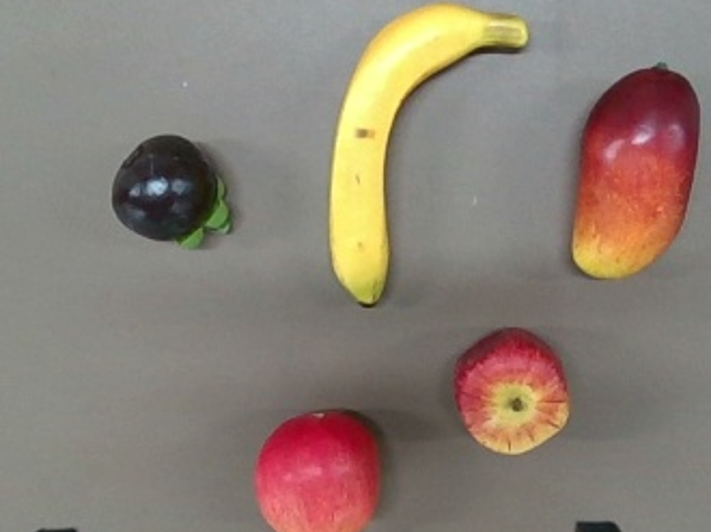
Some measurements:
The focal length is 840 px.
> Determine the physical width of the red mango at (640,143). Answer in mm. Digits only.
60
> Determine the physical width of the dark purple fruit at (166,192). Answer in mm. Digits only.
62
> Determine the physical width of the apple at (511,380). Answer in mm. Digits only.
62
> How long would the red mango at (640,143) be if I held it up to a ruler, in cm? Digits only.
11.3
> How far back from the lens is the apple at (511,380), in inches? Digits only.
18.4
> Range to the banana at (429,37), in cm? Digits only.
46.5
